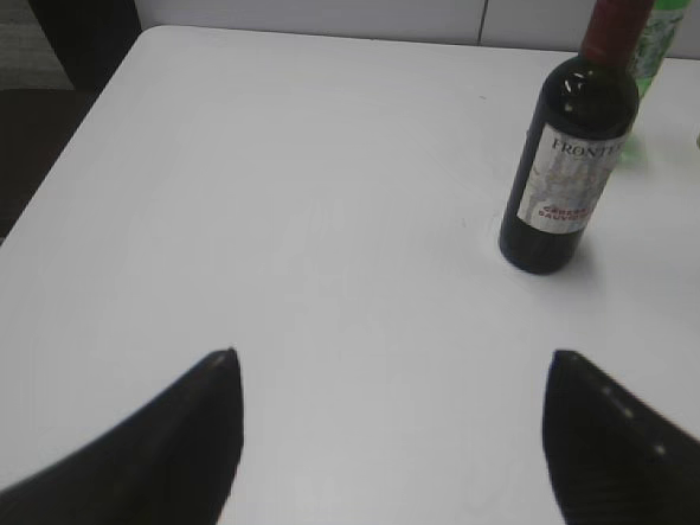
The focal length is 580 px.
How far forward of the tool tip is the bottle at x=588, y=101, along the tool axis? Something like 248mm.
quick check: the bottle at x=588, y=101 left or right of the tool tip Pretty sure it's right.
